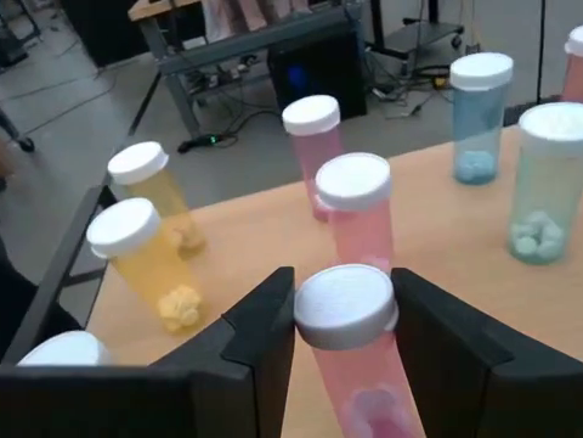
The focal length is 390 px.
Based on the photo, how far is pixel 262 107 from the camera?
106.85 inches

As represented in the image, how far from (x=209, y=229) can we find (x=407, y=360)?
0.542 feet

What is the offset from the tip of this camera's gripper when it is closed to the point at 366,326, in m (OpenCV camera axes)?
(0.003, 0.004, -0.020)

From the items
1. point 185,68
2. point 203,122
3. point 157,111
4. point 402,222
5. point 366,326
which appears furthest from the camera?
point 157,111

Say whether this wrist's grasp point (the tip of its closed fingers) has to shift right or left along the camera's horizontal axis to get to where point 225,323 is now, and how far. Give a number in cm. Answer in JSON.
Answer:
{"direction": "left", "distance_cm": 2.7}

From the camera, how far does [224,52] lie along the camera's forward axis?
2.38m

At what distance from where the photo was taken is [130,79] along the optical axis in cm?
403.3

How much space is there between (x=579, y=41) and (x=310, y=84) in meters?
2.12

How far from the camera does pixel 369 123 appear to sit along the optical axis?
87.85 inches

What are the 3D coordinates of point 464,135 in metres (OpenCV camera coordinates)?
(0.088, -0.042, 0.195)

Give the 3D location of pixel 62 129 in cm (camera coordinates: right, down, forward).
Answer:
(-197.2, -77.0, 344.8)

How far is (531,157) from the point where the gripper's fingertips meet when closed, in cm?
8.8

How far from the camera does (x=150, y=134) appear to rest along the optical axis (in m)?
2.90

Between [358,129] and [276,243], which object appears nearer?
[276,243]

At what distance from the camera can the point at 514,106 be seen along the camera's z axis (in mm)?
1975

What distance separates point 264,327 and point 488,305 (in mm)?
118

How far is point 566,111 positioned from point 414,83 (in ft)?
8.27

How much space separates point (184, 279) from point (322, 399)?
0.08m

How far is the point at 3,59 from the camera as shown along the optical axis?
5128 millimetres

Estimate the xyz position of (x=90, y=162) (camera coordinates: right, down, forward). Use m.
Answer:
(-1.414, -0.398, 2.815)

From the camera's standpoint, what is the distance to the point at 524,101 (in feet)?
6.55

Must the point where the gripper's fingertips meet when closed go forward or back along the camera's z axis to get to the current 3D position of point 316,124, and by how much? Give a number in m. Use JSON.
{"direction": "forward", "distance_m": 0.070}

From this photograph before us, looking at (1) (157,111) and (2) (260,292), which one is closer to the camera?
(2) (260,292)

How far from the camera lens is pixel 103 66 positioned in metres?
4.56

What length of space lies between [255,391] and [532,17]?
11.459 feet

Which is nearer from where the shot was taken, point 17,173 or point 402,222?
point 402,222

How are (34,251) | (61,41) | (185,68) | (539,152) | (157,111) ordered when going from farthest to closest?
(61,41), (157,111), (185,68), (34,251), (539,152)
